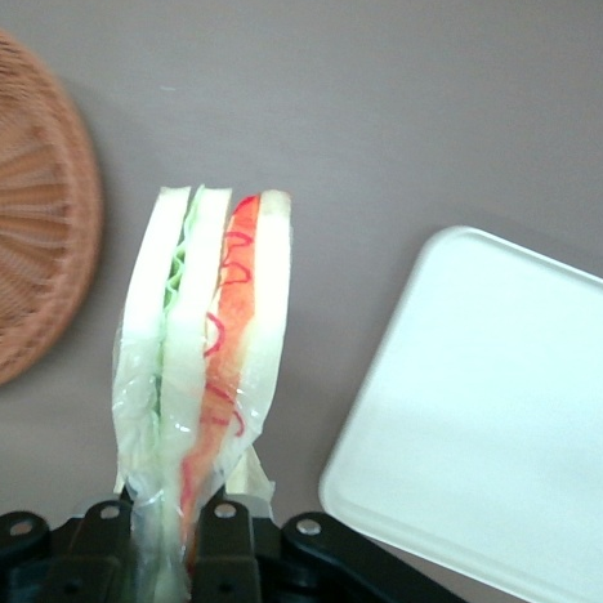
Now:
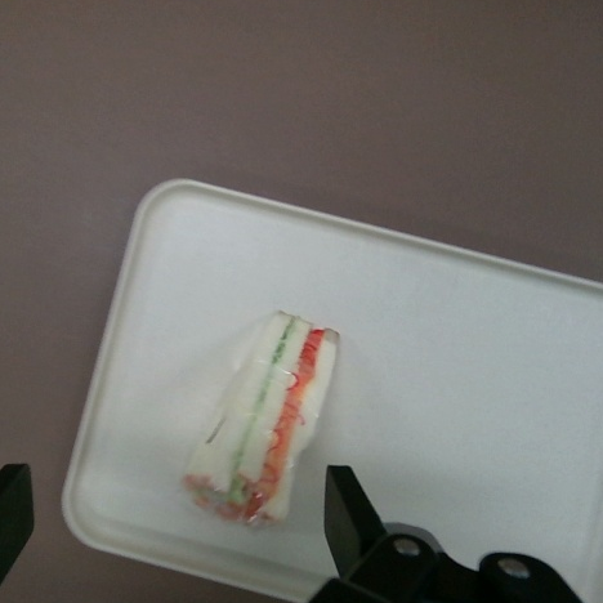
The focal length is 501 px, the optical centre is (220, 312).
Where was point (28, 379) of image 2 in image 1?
[298, 380]
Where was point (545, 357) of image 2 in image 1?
out of view
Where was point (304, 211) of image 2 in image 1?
[575, 270]
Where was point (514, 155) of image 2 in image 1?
out of view
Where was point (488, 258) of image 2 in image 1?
out of view
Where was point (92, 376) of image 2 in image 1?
[354, 386]
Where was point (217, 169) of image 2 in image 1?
[497, 217]
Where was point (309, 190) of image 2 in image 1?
[580, 248]
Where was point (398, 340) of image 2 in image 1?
out of view
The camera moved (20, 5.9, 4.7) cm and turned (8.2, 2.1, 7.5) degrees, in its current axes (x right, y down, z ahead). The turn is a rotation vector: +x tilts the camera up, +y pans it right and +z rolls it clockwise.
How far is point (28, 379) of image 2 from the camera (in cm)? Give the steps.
In image 1: (298, 380)
Lens distortion: small
Corrected for the turn = (298, 380) rotated by (-8.2, -2.1, -7.5) degrees = (294, 444)
Disparity in x = 294 - 28 = 266 px
Pixels from centre = 294 - 220 = 74 px
Depth = (focal length · move right - pixels from centre · move ahead) / disparity = (501 · 20 - 74 · 4.7) / 266 = (10020 - 347.8) / 266 = 9672.2 / 266 = 36.4 cm
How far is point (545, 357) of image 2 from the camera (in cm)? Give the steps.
In image 1: out of view, so can't triangulate
Depth by eye ≈ 35.0 cm
